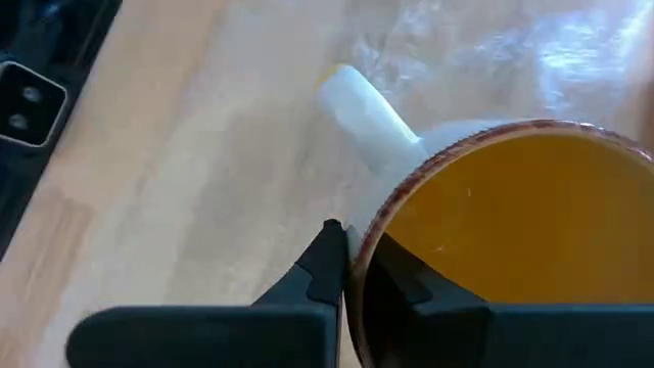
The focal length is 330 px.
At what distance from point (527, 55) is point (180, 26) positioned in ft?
0.76

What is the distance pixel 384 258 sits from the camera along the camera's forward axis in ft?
0.26

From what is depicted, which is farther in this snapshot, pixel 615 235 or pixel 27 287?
pixel 27 287

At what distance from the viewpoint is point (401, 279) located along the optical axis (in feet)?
0.22

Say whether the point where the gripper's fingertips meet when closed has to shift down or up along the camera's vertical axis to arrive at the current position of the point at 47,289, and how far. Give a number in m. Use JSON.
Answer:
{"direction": "down", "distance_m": 0.043}

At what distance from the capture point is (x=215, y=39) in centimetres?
22.0

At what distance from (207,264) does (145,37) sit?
156 mm

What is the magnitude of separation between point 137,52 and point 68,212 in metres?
0.11

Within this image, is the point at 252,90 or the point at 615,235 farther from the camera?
the point at 252,90

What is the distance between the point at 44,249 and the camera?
0.648 feet

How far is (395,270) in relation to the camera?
7.1 cm

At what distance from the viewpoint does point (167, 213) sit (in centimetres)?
20.1

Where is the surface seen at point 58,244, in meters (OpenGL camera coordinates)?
(-0.163, -0.036, -0.198)

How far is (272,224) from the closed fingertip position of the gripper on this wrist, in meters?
0.10

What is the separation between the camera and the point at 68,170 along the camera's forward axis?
204mm

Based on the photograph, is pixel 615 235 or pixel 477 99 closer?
pixel 615 235

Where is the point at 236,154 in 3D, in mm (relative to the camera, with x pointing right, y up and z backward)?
(-57, 19, -207)

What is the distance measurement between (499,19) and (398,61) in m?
0.08

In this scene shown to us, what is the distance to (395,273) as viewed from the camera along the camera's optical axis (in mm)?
70

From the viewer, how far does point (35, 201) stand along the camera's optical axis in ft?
0.66

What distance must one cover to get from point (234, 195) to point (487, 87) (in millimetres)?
176

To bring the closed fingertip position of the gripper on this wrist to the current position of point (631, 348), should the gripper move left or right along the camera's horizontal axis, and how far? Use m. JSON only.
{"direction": "right", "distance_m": 0.024}

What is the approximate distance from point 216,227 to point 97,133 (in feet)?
0.32

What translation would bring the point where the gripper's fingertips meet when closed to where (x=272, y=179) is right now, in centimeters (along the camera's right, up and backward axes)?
(-4.5, 2.2, -9.6)

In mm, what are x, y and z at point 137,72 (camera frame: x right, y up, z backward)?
(-124, 74, -214)
